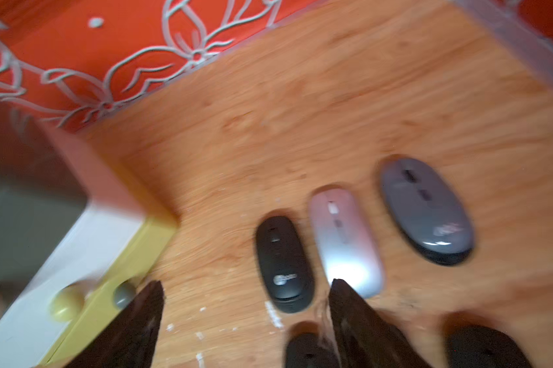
how far till the fingertips are even with the dark grey mouse at pixel [427, 211]
No need to be exact. Reply in plain English.
12 centimetres along the approach axis.
Do you need to move left to be aligned with the dark grey mouse at pixel [427, 211]? True or false?
False.
You're trying to reach the black mouse at pixel [283, 262]. Move left or right? Reply in plain English.
I'm going with right.
If I'm looking through this camera, how far away is the black mouse at pixel [283, 262]? No need to be exact. Reply in plain English.
25 centimetres.
Identify whether the silver mouse at pixel [346, 246] is left or right of the gripper in the image. Reply in plain English.
The silver mouse at pixel [346, 246]? right.
how far ahead of the gripper tips is the silver mouse at pixel [346, 246] along its axis
No need to be exact. Reply in plain English.
12 centimetres forward.
